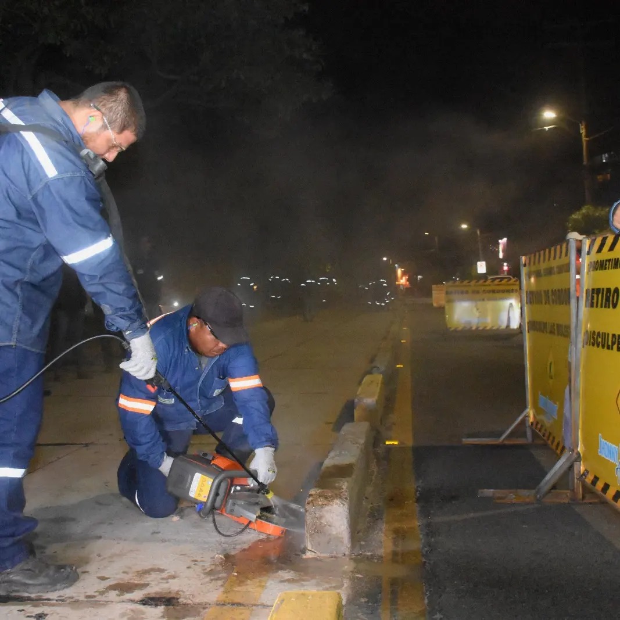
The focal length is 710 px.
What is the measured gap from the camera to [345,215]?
124 feet

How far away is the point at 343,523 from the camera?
3621 millimetres

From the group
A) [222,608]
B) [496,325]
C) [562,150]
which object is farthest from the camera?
[562,150]

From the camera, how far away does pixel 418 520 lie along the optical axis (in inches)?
167

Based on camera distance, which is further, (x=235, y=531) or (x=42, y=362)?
(x=235, y=531)

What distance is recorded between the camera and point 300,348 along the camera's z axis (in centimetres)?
1412

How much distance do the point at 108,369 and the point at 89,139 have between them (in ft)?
23.7

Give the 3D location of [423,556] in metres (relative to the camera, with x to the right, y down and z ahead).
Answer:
(0.59, 1.28, 3.68)

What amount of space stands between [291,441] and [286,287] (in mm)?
23293

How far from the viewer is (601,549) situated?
3.72m

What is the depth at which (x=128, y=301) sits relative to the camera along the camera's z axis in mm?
2957

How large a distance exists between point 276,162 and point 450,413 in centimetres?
1385

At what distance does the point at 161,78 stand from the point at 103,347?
4448mm

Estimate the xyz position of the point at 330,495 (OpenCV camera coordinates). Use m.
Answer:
(0.11, 0.96, 3.66)

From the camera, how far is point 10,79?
969 centimetres

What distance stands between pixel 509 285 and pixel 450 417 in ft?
35.3

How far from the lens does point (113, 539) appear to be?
380 cm

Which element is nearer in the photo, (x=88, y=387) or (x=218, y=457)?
(x=218, y=457)

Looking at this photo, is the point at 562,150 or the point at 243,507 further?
the point at 562,150

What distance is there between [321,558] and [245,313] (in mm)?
20145

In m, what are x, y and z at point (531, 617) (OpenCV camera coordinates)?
(0.93, 1.29, 2.96)

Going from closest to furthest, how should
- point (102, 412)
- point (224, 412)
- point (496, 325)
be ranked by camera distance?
1. point (224, 412)
2. point (102, 412)
3. point (496, 325)

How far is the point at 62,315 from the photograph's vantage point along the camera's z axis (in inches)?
318
